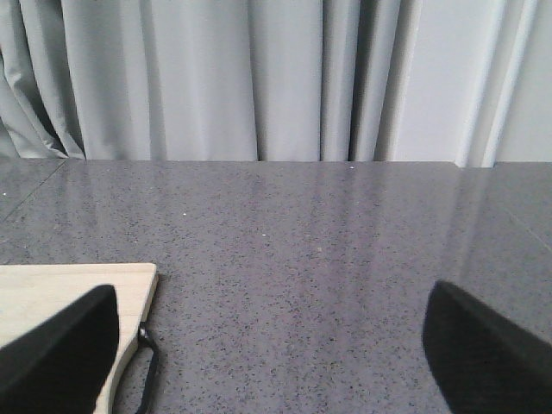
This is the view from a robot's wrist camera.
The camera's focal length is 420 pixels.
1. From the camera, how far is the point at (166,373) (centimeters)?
33.9 cm.
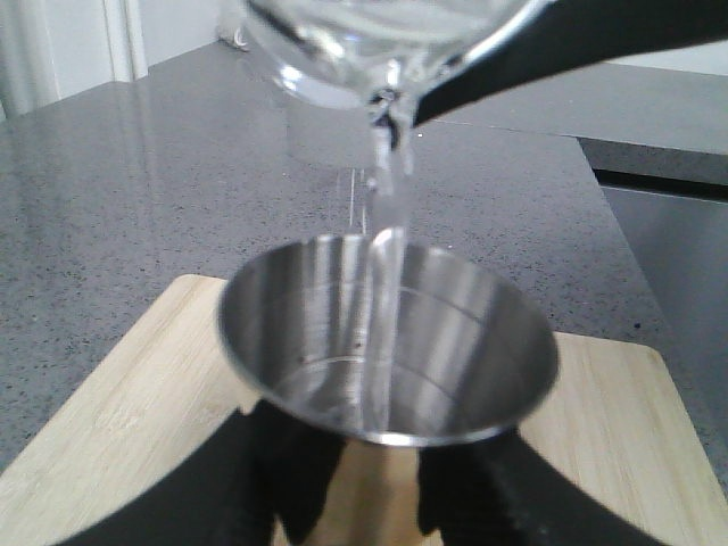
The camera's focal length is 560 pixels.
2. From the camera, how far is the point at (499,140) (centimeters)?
68.1 cm.
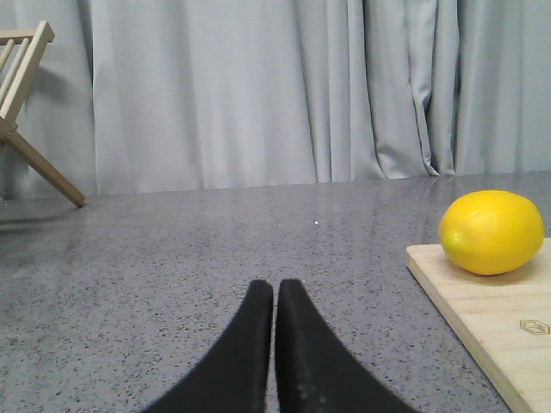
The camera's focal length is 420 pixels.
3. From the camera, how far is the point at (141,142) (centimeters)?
70.6 cm.
